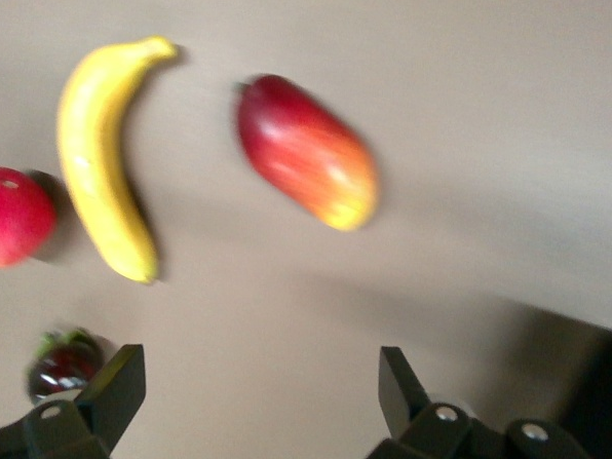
> If the small dark fruit located at column 63, row 364 and the mango-like fruit located at column 309, row 151 swapped places, which one would move leftward in the picture, the mango-like fruit located at column 309, row 151 or the small dark fruit located at column 63, row 364?
A: the mango-like fruit
B: the small dark fruit
A
> Seen from the wrist camera, if the arm fetches the small dark fruit located at column 63, row 364 and brings it back to the gripper's starting point, is the trip back a move to the left?
A: yes
B: no
B
> If a vertical crop line were drawn between the mango-like fruit located at column 309, row 151 and the banana, which side, right or left, should you keep to retain the mango-like fruit located at column 309, row 151?
A: left
B: right
B
> Which of the banana or the small dark fruit located at column 63, row 364 leaves more empty space between itself and the bottom of the image?
A: the small dark fruit
B: the banana
B
> To slide the banana to the horizontal centre of the photo, which way should it move, left or right?
A: right
B: left
A
